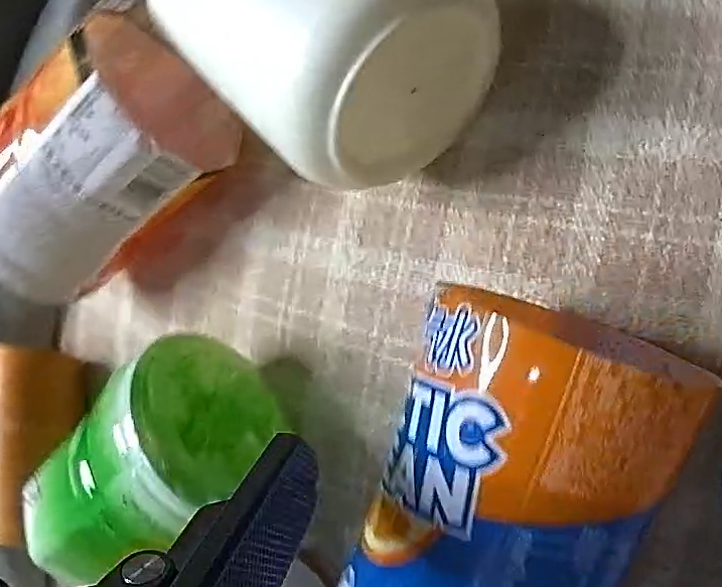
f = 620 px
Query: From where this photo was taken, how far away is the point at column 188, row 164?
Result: 7.4 inches
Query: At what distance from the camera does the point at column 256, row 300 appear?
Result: 8.5 inches
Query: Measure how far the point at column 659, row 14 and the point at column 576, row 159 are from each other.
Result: 1.9 inches
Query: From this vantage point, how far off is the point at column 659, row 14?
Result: 5.7 inches
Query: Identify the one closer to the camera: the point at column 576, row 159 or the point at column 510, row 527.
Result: The point at column 510, row 527
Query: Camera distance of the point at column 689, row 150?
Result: 5.4 inches
